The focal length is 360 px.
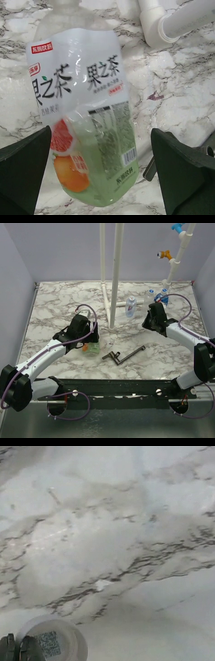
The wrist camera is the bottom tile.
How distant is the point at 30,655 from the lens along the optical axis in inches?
4.43

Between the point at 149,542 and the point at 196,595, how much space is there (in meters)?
0.037

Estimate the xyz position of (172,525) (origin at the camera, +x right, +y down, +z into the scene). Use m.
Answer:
(0.033, -0.014, 0.201)

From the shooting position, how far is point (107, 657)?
210 mm

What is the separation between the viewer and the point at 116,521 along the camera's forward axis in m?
0.205

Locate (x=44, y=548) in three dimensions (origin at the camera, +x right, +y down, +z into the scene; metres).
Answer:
(-0.037, -0.003, 0.212)

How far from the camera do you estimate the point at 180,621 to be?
20.3 cm

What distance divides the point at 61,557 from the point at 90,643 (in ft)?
0.176

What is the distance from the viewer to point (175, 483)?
0.200 meters

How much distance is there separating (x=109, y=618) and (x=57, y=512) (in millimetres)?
68

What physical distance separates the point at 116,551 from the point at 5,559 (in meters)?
0.068

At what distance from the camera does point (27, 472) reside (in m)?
0.211

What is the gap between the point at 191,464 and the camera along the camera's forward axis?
198mm

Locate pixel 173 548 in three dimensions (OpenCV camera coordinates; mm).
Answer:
(34, -2, 201)

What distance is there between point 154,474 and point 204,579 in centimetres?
6.0

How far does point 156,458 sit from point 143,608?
0.080 m

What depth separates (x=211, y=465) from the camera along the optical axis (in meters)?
0.197

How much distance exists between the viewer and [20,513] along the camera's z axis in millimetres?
213
